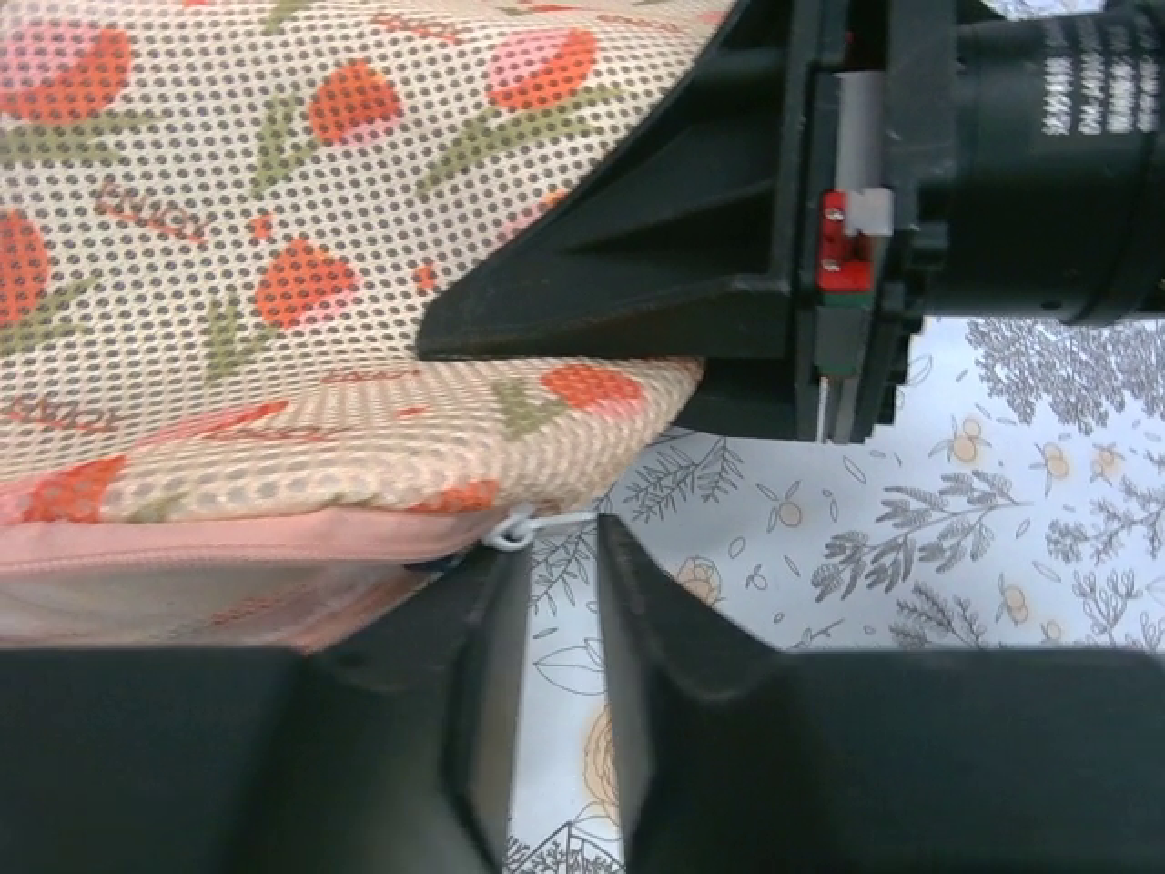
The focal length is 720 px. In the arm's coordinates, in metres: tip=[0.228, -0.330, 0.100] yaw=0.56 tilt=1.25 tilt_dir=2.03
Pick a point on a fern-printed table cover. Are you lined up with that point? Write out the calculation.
Fern-printed table cover: pixel (996, 519)
Spot straight below the gripper: (561, 530)
Error right in the picture ≈ 0.203 m
Error up in the picture ≈ 0.037 m
Picture right, in the arm's axes = (cos(yaw), sin(yaw)) = (cos(0.56), sin(0.56)) = (0.847, 0.531)
Picture up, in the arm's axes = (-sin(yaw), cos(yaw)) = (-0.531, 0.847)
Move = error right · picture right + error up · picture up = 0.203 · (0.847, 0.531) + 0.037 · (-0.531, 0.847) = (0.152, 0.139) m
Goal = tip + move = (0.228, -0.330) + (0.152, 0.139) = (0.380, -0.191) m
Length of the move = √(0.152² + 0.139²) = 0.206 m
Lined up (within 0.02 m)? 0.206 ≥ 0.02, so no
